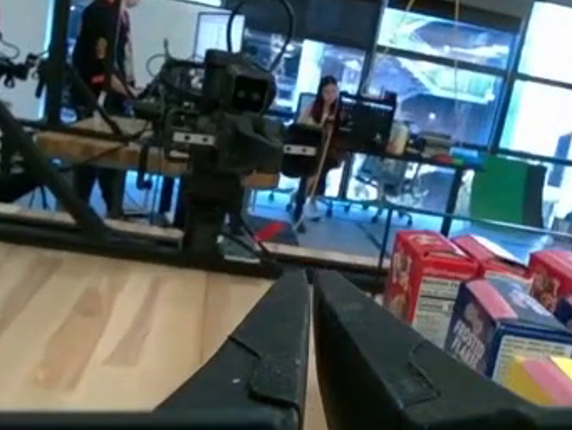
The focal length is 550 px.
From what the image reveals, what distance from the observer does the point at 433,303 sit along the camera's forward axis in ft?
1.316

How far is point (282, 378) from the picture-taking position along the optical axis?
65 millimetres

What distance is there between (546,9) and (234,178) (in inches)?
182.82

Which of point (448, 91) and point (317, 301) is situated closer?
point (317, 301)

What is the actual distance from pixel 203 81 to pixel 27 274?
12.18 inches

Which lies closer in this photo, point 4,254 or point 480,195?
point 4,254

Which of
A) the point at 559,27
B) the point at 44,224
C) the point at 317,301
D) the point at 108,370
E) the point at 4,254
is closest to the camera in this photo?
the point at 317,301

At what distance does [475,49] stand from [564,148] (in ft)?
3.764

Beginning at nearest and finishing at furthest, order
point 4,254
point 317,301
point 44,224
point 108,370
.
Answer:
point 317,301 < point 108,370 < point 4,254 < point 44,224

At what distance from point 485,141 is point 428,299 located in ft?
15.077

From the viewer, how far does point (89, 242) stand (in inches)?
29.02

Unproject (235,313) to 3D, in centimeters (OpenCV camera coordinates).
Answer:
(-5.9, 11.3, 63.4)

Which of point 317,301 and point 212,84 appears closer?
point 317,301

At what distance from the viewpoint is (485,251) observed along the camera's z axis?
0.419 m

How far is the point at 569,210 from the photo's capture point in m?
4.643

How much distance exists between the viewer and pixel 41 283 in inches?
24.24

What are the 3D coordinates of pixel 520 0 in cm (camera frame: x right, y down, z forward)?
(192.0, -175.1, 446.4)

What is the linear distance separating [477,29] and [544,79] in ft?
2.322

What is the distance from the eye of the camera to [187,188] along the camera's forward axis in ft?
2.422

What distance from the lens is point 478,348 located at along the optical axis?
30.3 centimetres

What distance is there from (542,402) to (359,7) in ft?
14.997

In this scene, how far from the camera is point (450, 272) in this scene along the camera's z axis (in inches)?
15.64

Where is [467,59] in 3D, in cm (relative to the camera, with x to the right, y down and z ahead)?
(149.8, -128.6, 452.8)
